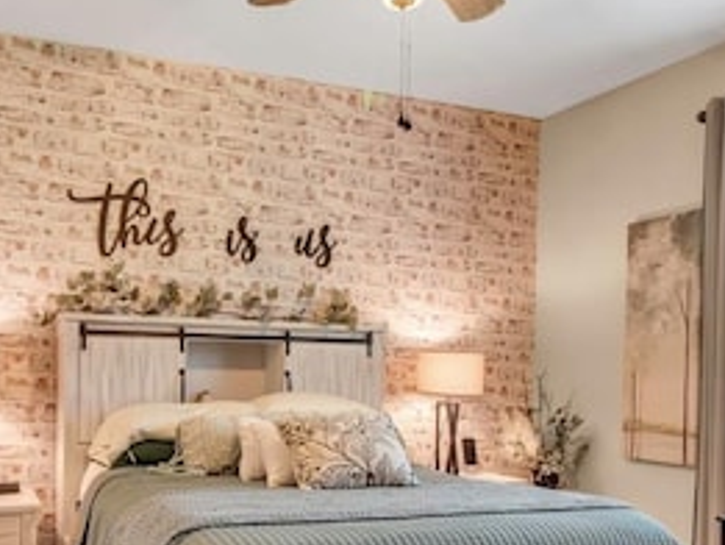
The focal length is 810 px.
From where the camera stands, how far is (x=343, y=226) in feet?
15.6

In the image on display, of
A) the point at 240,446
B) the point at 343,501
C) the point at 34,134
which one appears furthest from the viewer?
the point at 34,134

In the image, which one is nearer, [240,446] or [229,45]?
[240,446]

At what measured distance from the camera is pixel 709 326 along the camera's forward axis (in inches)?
153

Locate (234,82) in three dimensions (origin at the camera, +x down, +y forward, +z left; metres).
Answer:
(-0.99, 4.54, 0.71)

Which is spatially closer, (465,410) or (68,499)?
(68,499)

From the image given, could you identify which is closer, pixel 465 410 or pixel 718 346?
pixel 718 346

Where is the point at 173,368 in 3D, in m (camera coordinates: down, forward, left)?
(0.50, 4.04, 0.97)

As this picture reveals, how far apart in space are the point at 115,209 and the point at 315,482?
6.51 ft

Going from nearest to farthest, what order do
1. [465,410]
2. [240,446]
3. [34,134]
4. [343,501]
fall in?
[343,501]
[240,446]
[34,134]
[465,410]

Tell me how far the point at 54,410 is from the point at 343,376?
5.00ft

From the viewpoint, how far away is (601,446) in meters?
4.66

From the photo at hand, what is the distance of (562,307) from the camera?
201 inches

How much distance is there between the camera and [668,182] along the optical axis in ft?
14.6

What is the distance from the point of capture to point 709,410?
12.6ft

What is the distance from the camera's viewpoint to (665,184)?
447cm

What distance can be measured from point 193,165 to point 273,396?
1308mm

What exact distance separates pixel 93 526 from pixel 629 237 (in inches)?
126

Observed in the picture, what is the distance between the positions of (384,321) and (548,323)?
1.10 meters

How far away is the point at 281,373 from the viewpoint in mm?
4288

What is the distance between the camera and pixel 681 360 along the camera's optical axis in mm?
4161

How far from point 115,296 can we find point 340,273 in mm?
1303

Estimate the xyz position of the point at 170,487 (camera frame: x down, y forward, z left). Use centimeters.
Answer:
(78, 280, 69)
